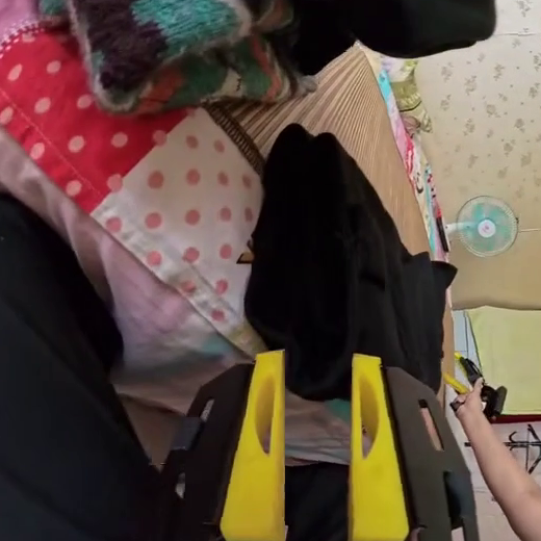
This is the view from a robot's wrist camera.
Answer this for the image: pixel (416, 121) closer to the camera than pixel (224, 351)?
No

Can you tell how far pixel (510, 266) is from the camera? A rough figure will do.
1.9 m

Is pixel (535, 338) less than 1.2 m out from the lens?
No

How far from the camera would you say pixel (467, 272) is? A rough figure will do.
2.2 m

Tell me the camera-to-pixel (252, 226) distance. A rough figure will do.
0.2 m

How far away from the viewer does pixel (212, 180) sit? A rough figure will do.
0.2 m

